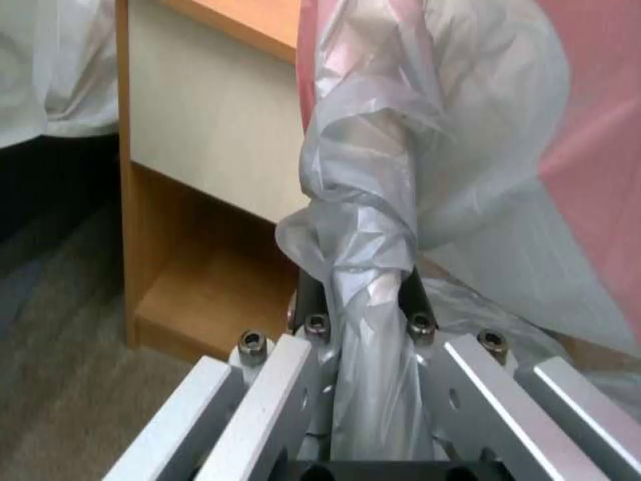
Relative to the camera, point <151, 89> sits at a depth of 36.7 cm.
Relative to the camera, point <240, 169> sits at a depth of 39.1 cm.
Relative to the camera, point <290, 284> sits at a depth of 67.9 cm.
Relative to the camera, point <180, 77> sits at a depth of 35.6 cm.
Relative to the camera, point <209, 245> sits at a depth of 67.8 cm.
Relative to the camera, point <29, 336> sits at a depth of 51.3 cm.
